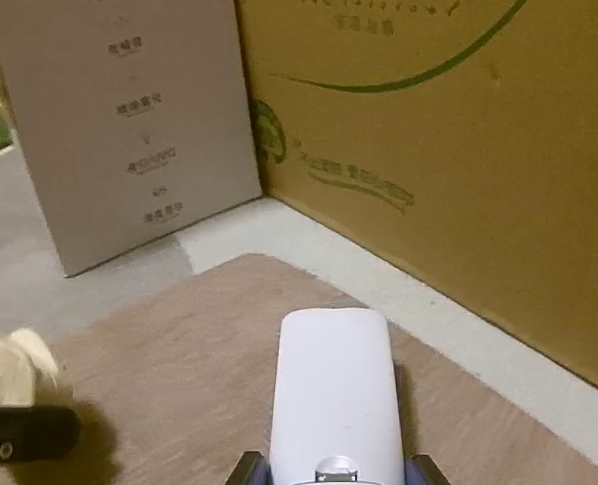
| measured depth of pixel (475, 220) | 22.6 cm |
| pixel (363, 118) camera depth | 26.1 cm |
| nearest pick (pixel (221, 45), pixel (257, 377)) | pixel (257, 377) |
